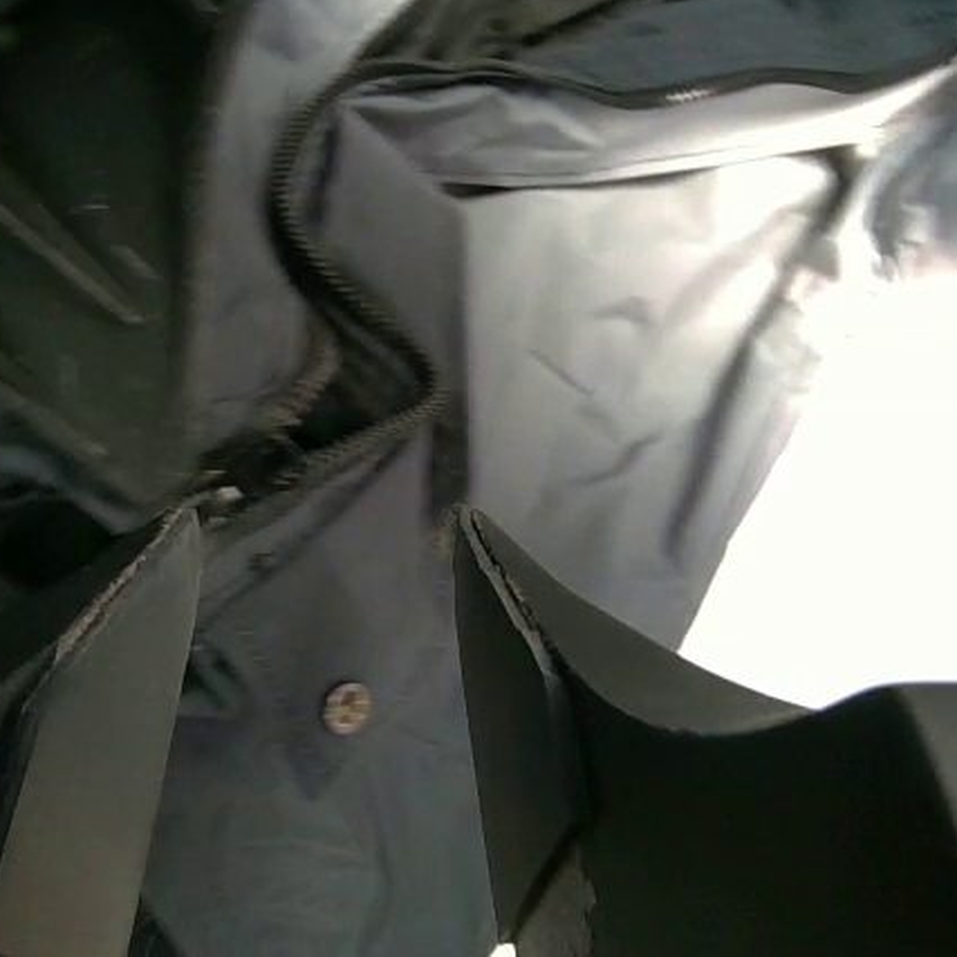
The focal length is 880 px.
How far do the arm's fingertips sit from the snap button at [348, 700]? 5.4 cm.
